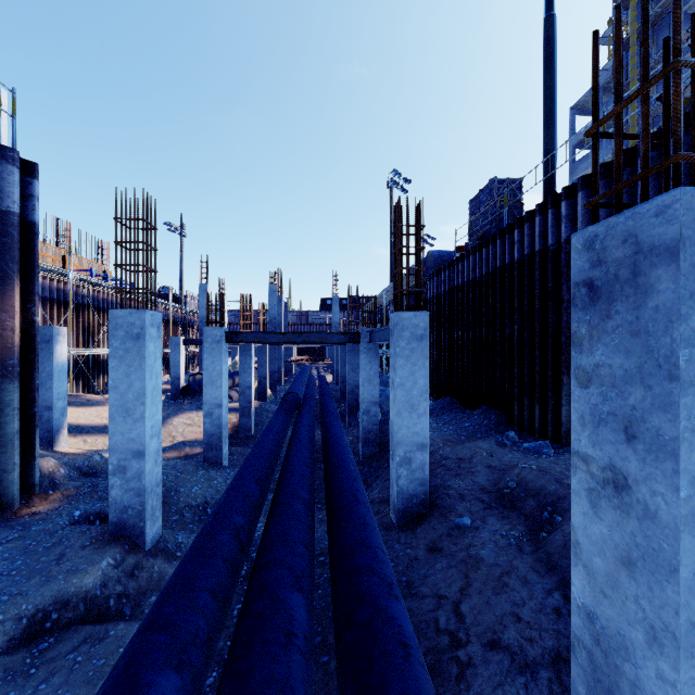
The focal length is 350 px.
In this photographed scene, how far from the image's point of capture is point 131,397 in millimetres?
5980

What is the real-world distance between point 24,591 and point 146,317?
4.08 m

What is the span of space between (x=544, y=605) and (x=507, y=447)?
5201 mm

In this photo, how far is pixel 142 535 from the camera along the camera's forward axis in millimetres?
5996

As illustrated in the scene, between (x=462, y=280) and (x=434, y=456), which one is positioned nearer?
(x=434, y=456)

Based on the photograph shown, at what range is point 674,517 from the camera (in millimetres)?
1438

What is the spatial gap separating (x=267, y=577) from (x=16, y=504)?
22.1 ft

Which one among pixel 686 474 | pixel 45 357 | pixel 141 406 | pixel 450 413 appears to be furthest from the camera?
pixel 450 413

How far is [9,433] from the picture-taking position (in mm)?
6672

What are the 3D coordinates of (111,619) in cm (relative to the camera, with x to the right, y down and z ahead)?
(-329, 379, 484)

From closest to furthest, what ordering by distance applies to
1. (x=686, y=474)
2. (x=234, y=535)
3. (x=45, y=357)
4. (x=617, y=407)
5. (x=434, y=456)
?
(x=686, y=474) → (x=617, y=407) → (x=234, y=535) → (x=434, y=456) → (x=45, y=357)

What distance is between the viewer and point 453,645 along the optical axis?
3705 mm

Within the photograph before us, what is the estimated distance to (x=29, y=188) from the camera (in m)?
7.16

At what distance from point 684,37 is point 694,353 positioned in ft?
142

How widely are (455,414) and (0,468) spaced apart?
496 inches

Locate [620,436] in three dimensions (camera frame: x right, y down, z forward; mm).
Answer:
(1332, 432, 1694)

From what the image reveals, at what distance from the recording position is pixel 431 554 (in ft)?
17.4

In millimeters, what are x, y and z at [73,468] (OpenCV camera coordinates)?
(-6849, 3024, 8680)

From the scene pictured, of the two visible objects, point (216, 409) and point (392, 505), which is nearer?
point (392, 505)

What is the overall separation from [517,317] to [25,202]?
12.2 m

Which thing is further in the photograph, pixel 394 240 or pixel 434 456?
pixel 434 456

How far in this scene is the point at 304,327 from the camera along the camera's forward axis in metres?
55.6

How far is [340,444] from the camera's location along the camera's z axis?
7727 millimetres
